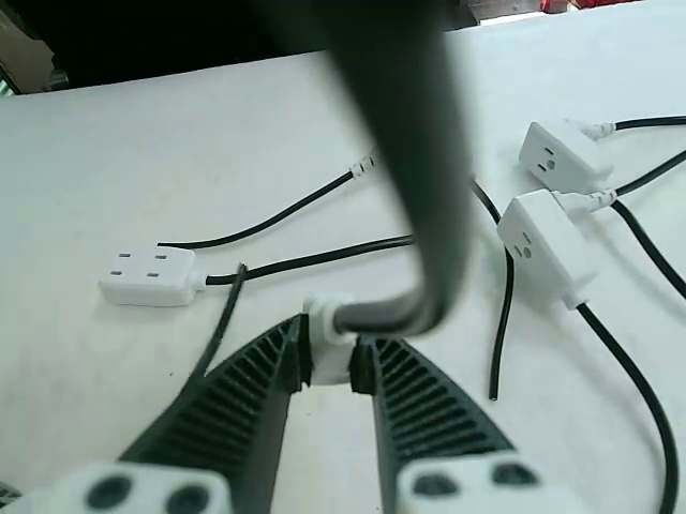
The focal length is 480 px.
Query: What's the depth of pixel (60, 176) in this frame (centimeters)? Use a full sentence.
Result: Pixel (60, 176) sits 33.6 centimeters from the camera.
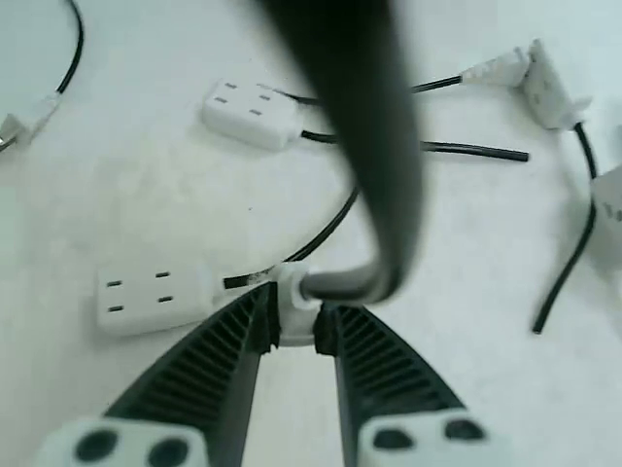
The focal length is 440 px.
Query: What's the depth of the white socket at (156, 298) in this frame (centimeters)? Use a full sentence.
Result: The white socket at (156, 298) sits 20.3 centimeters from the camera.
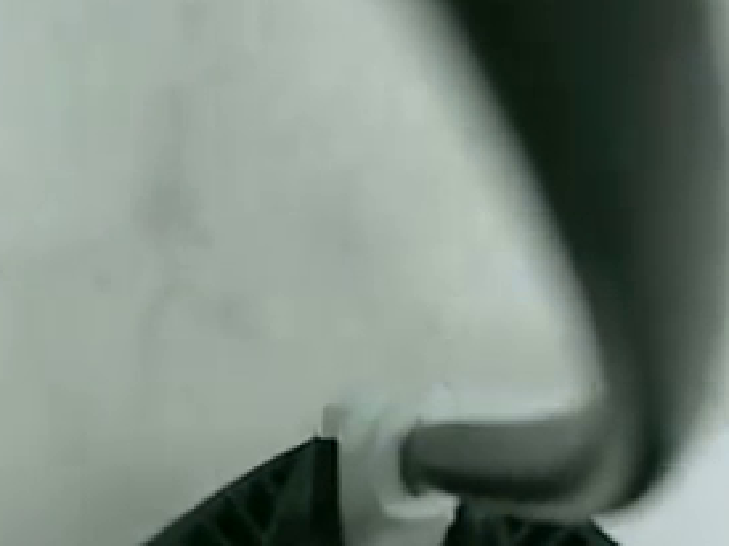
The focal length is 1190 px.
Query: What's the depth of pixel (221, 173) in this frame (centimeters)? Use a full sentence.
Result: Pixel (221, 173) sits 18.4 centimeters from the camera.
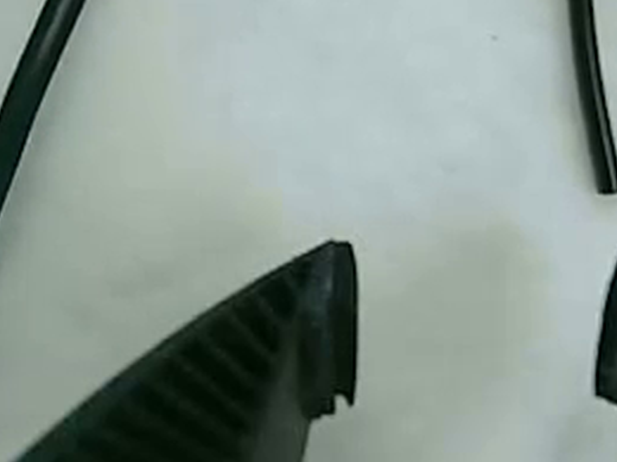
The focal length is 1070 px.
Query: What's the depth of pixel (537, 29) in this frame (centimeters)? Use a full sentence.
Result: Pixel (537, 29) sits 15.1 centimeters from the camera.
